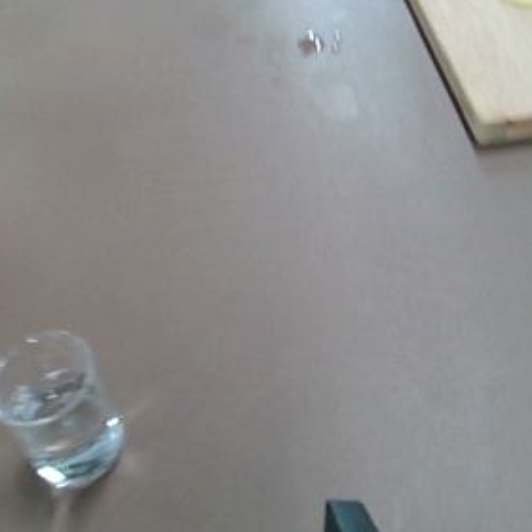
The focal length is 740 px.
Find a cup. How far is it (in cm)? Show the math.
Pixel: (42, 388)
Opposite edges: (18, 442), (99, 379)
Apparent size = √((99 - 18)² + (442 - 379)²) = 103 px
True size ≈ 4.6 cm
Depth = focal length × true size / apparent size = 740 × 4.6 / 103 = 33.0 cm
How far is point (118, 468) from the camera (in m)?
0.341
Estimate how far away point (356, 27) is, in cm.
55.9
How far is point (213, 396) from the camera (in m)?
0.357
